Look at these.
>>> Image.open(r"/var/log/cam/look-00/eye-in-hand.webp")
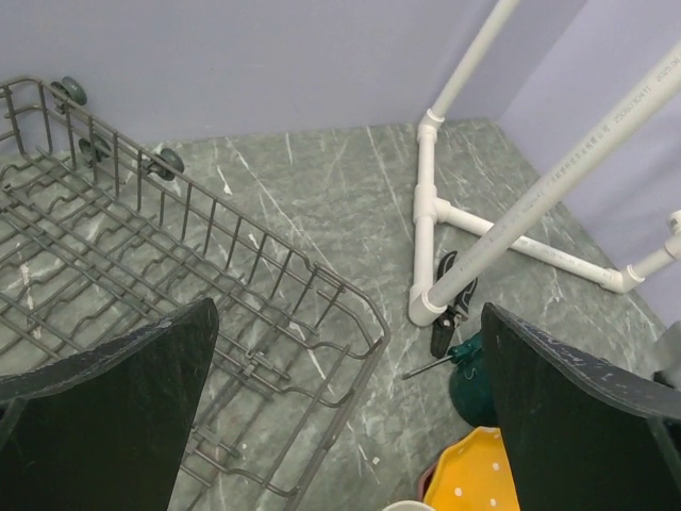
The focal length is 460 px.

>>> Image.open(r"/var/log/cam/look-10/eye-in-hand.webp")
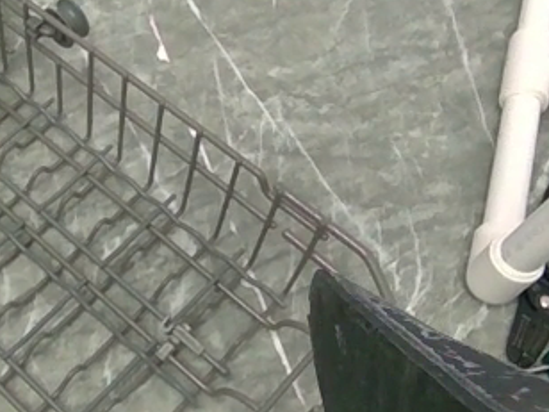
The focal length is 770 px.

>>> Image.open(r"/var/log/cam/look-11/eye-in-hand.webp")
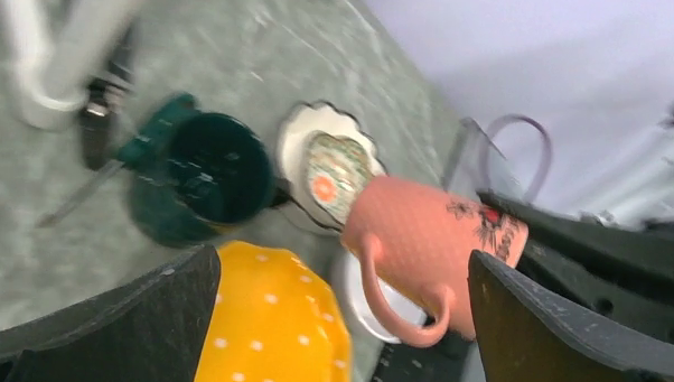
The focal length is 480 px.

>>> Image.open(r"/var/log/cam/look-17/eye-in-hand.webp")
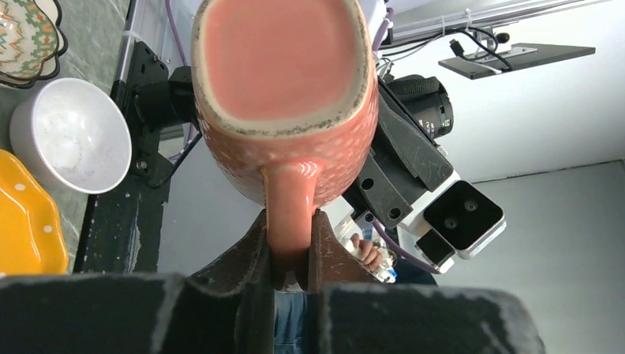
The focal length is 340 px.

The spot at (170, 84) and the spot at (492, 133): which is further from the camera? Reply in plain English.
Between the spot at (170, 84) and the spot at (492, 133), the one lying at greater depth is the spot at (492, 133).
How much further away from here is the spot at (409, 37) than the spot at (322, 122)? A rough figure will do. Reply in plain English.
Along the viewing axis, the spot at (409, 37) lies beyond the spot at (322, 122) by 68cm.
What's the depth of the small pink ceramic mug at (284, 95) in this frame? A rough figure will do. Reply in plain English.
The distance between the lens and the small pink ceramic mug at (284, 95) is 8cm.
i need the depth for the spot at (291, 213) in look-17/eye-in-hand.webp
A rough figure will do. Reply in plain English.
The spot at (291, 213) in look-17/eye-in-hand.webp lies at roughly 9cm from the camera.
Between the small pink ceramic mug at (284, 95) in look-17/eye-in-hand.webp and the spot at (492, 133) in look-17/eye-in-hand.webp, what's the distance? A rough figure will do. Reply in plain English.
The segment joining the small pink ceramic mug at (284, 95) in look-17/eye-in-hand.webp and the spot at (492, 133) in look-17/eye-in-hand.webp has a length of 146cm.
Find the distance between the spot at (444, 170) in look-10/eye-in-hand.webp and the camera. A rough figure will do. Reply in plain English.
The depth of the spot at (444, 170) in look-10/eye-in-hand.webp is 59cm.
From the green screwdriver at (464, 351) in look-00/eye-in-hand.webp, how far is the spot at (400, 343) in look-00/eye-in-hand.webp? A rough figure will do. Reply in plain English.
The direct distance between the green screwdriver at (464, 351) in look-00/eye-in-hand.webp and the spot at (400, 343) in look-00/eye-in-hand.webp works out to 7cm.
